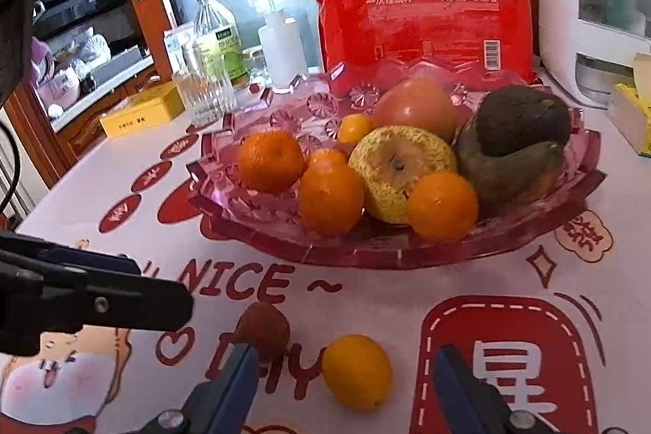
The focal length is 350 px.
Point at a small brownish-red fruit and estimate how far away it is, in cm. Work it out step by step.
Location: (263, 325)
Edge pixels: (241, 315), (287, 348)
Span in pixels = sqrt((287 - 241)^2 + (348 - 315)^2) = 57 px
Real span: about 3.0 cm
Distance = focal length * real span / span in pixels = 350 * 3.0 / 57 = 18.4 cm
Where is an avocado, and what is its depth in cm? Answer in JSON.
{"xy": [522, 119], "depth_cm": 16.4}
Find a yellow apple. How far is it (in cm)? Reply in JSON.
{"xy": [397, 170], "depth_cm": 20.2}
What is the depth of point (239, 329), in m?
0.170
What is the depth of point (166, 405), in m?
0.171
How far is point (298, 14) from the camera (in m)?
0.516
